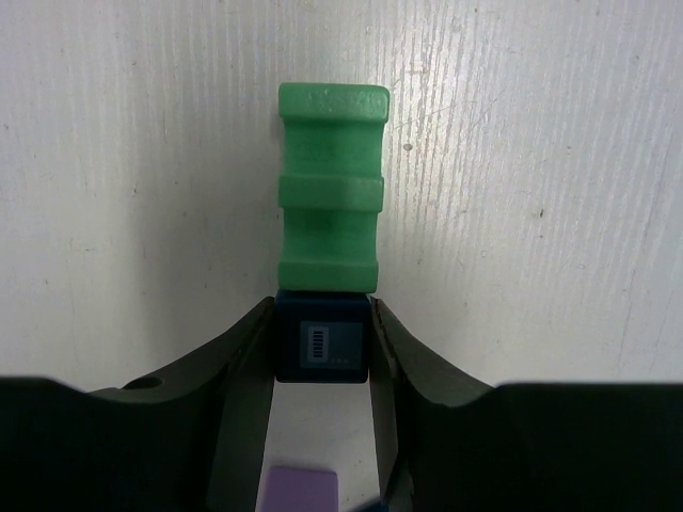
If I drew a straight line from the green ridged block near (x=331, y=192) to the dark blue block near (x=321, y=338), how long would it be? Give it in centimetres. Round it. Estimated: 4 centimetres.
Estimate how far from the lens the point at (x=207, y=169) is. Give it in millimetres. The camera is 145 millimetres from the point at (x=207, y=169).
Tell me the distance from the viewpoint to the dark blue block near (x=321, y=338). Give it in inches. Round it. The dark blue block near (x=321, y=338) sits about 5 inches away.
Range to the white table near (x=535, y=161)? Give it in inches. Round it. The depth is 6 inches.
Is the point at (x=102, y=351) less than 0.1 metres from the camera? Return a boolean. False
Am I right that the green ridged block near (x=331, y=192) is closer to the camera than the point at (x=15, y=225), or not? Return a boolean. True
